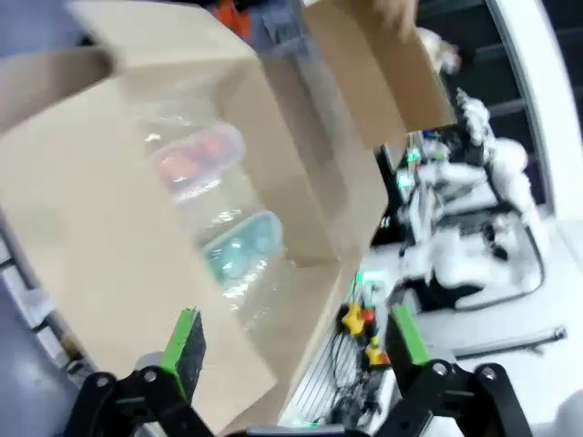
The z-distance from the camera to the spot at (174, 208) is 0.27 m.
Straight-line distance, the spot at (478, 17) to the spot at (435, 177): 3.19 m.
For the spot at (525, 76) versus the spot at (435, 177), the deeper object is the spot at (525, 76).
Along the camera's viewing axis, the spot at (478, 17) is 3.43 m out.
